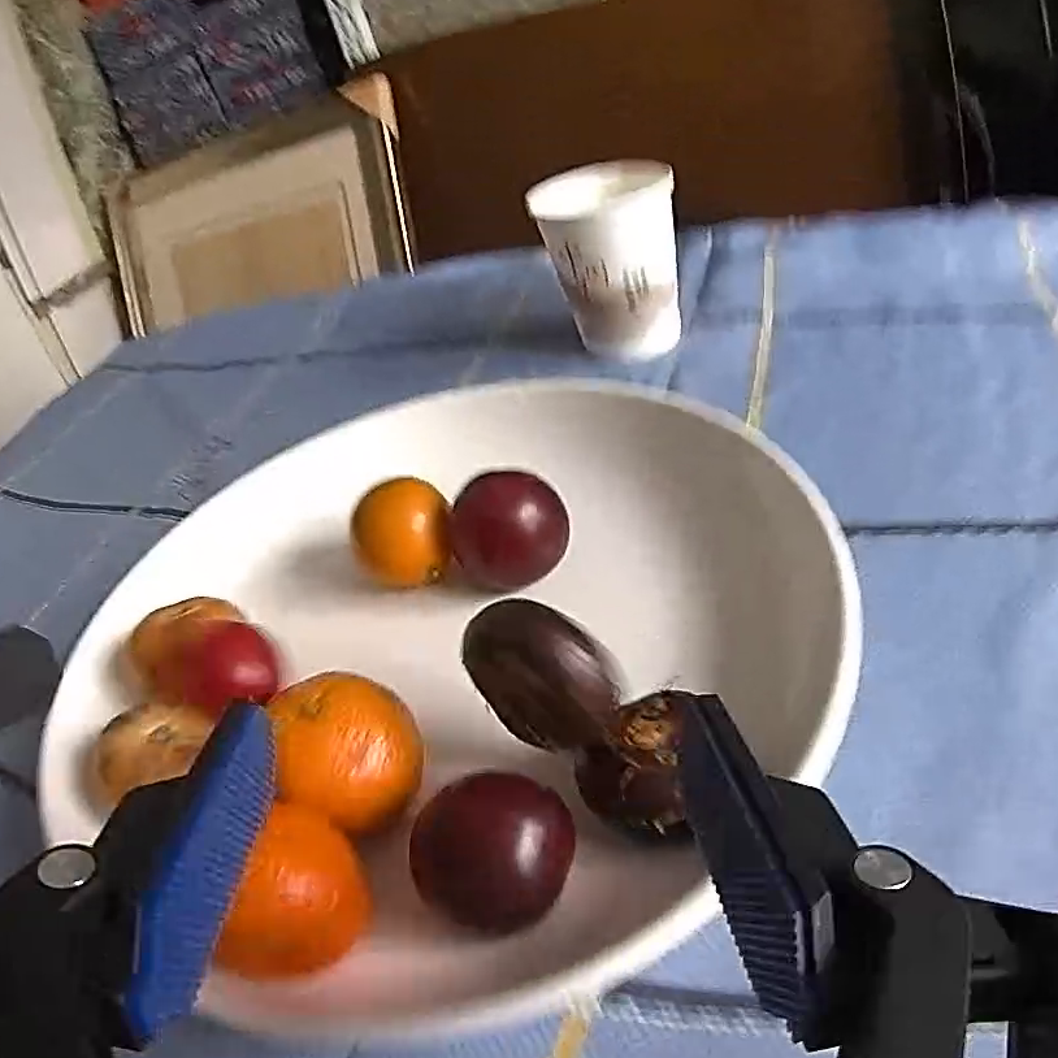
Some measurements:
Q1. Between the dark wrinkled fruit at 542,675 and the paper cup, which is wider in real life?
A1. the paper cup

Q2. Would a robot that picked up the dark wrinkled fruit at 542,675 and carried it to the paper cup need to move it farther from the camera or closer to the camera?
A2. farther

Q3. In terms of the image's left and right, which way does the dark wrinkled fruit at 542,675 go to reach the white bowl at 709,563?
A3. right

Q4. The dark wrinkled fruit at 542,675 remains still. In the picture, must the paper cup travel down or up to get to it?
A4. down

Q5. Using the wrist camera's axes, express the position of the white bowl at 709,563 relative to the paper cup at 607,217 as left/right, up/down and forward/back distances.
A5. right 15 mm, down 151 mm and back 98 mm

